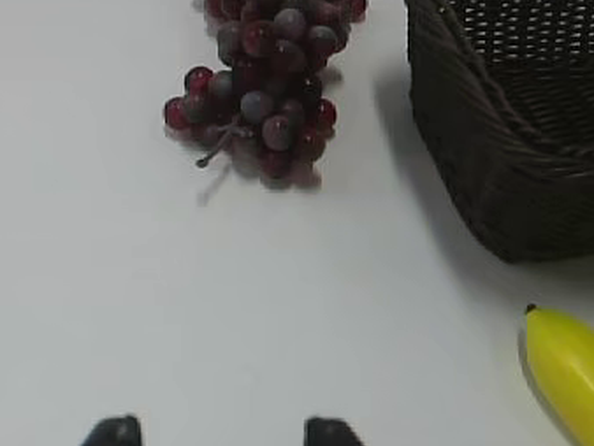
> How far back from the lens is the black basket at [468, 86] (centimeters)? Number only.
40.6
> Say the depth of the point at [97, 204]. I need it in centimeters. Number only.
43.4
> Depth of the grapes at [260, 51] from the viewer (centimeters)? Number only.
45.0
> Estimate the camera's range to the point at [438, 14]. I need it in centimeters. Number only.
43.2
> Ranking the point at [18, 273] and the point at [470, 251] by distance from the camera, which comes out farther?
point at [470, 251]
